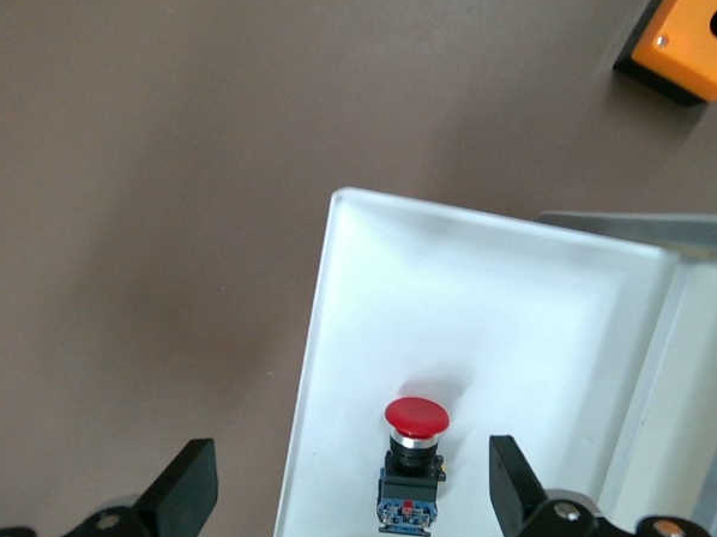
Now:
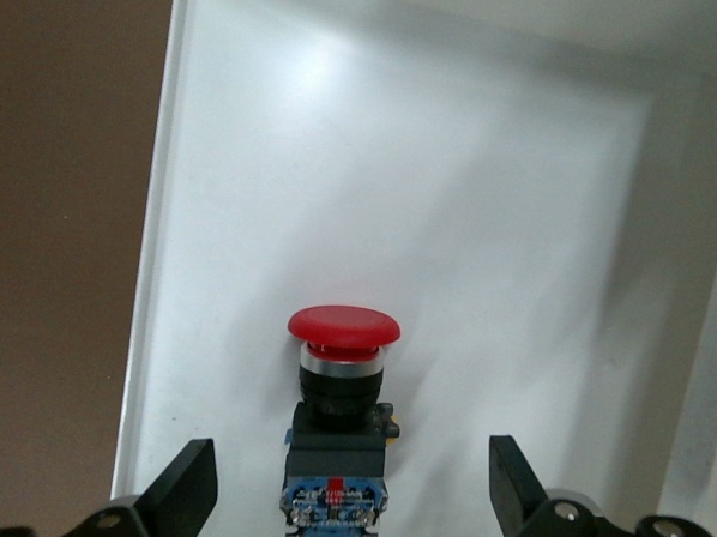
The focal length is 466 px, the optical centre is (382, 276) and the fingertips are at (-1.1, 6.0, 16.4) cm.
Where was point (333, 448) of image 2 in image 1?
[407, 484]
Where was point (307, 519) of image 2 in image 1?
[391, 521]
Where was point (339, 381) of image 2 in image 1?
[412, 450]
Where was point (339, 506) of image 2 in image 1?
[410, 516]
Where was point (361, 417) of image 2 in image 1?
[424, 468]
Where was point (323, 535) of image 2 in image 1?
[399, 530]
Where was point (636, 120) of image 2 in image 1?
[612, 290]
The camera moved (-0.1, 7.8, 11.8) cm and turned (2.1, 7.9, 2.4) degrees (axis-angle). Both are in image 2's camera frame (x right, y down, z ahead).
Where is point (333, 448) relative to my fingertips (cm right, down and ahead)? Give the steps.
In image 1: (407, 484)
Lens distortion: small
Corrected for the turn = (407, 484) rotated by (-2.1, -7.9, -2.4) degrees = (352, 505)
Parallax in y = 505 − 448 = 57 px
Pixels from centre = 505 − 276 = 229 px
Depth = (focal length × move down − pixels from centre × move ahead) ÷ parallax = (466 × 7.8 − 229 × 11.8) ÷ 57 = (3634.8 − 2702.2) ÷ 57 = 932.6 ÷ 57 = 16.4 cm
Right of the camera = (x − centre x) × depth ÷ focal length = (333 − 382) × 16.4 ÷ 466 = -1.7 cm
Down from the camera = (y − centre y) × depth ÷ focal length = (448 − 276) × 16.4 ÷ 466 = 6.1 cm
From the fingertips = (right, down, depth) − fingertips = (-1.7, 6.1, 16.4) − (-1.1, 6.0, 16.4) = (-0.6, 0.1, 0.0) cm
Between the fingers? yes
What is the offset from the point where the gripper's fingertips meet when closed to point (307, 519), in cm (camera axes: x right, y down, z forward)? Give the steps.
In image 1: (391, 521)
Lens distortion: small
Corrected for the turn = (391, 521) rotated by (-2.1, -7.9, -2.4) degrees = (337, 545)
Parallax in x = 337 − 307 = 30 px
Pixels from centre = 337 − 382 = -45 px
Depth = (focal length × move right − pixels from centre × move ahead) ÷ parallax = (466 × (-0.1) − (-45) × 11.8) ÷ 30 = (-46.6 − (-531)) ÷ 30 = 484.4 ÷ 30 = 16.1 cm
Right of the camera = (x − centre x) × depth ÷ focal length = (307 − 382) × 16.1 ÷ 466 = -2.6 cm
Down from the camera = (y − centre y) × depth ÷ focal length = (519 − 276) × 16.1 ÷ 466 = 8.4 cm
From the fingertips = (right, down, depth) − fingertips = (-2.6, 8.4, 16.1) − (-1.1, 6.0, 16.4) = (-1.5, 2.4, -0.3) cm
Between the fingers? no
